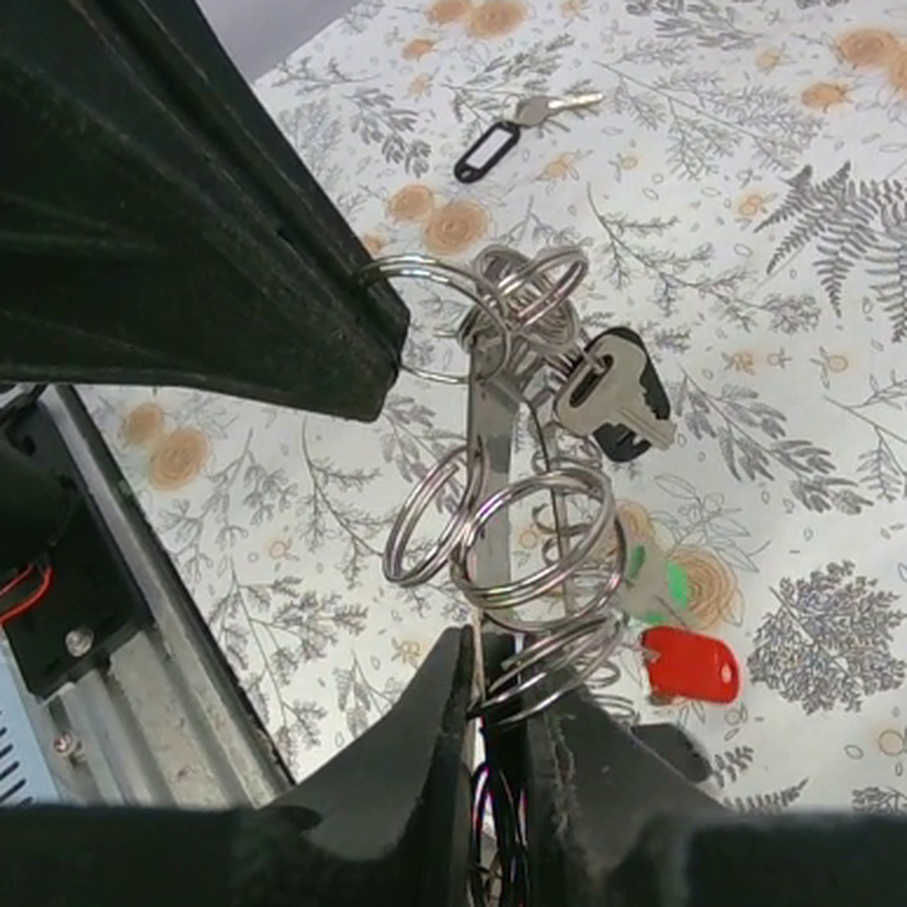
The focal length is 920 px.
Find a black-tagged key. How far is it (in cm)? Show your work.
Pixel: (502, 137)
Opposite edges: (459, 180), (514, 125)
Apparent size = √((514 - 459)² + (180 - 125)²) = 78 px
True size ≈ 4.7 cm
Distance from the camera = focal length · true size / apparent size = 920 · 4.7 / 78 = 55.4 cm
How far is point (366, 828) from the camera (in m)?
0.071
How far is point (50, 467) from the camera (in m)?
0.515
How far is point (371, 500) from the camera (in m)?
0.450
